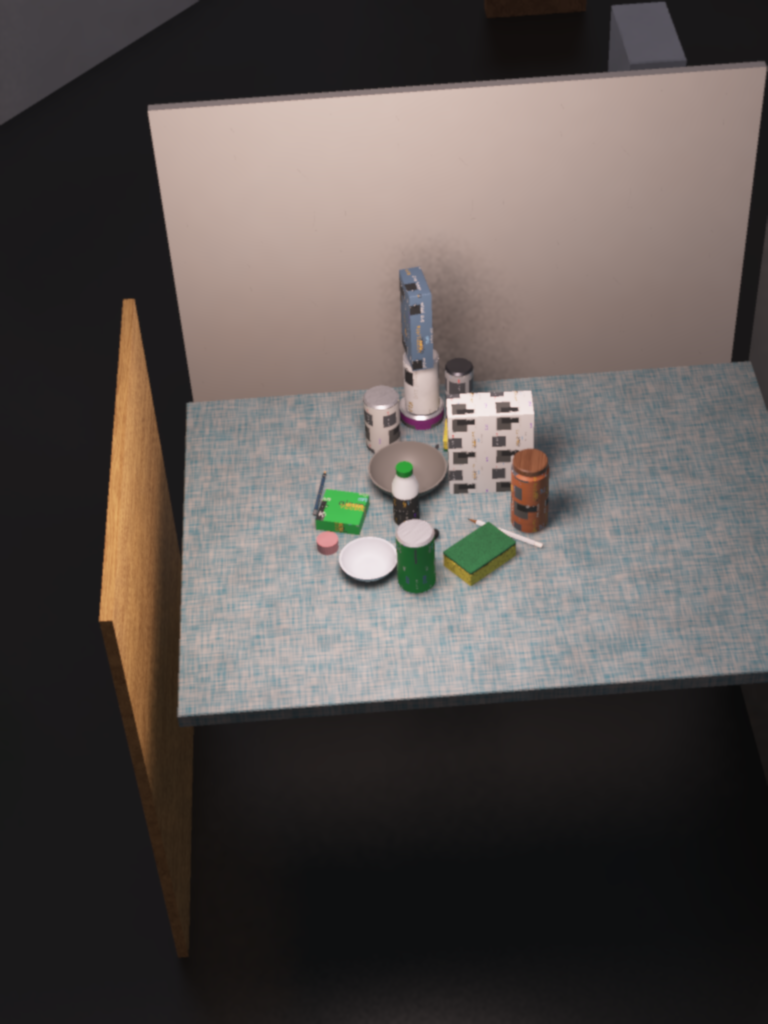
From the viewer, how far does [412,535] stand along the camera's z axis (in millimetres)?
2932

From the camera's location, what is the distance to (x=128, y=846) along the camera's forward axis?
3497 millimetres

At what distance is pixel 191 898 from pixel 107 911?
16.4cm

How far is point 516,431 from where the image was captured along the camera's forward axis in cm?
307.3

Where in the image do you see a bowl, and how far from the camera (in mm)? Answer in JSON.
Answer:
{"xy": [368, 558], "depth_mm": 3063}

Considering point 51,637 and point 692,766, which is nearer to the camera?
point 692,766

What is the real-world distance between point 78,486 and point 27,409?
13.44 inches

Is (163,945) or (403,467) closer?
(403,467)

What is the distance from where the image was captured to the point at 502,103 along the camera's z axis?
3211 mm

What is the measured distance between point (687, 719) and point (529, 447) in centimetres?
87.7

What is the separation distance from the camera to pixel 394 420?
3.21 meters

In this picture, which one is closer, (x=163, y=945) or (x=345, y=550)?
(x=345, y=550)

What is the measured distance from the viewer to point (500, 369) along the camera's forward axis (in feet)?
11.98

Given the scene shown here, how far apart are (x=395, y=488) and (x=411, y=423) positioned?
0.920 ft

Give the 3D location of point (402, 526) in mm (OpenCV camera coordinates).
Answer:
(31, 25, 2949)

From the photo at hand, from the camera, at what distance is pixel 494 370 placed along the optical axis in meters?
3.65

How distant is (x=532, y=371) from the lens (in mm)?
3661

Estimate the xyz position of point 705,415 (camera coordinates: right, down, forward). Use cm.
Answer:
(60.9, -18.3, 330.1)

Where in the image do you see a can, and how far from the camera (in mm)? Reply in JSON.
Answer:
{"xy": [381, 417], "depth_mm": 3189}
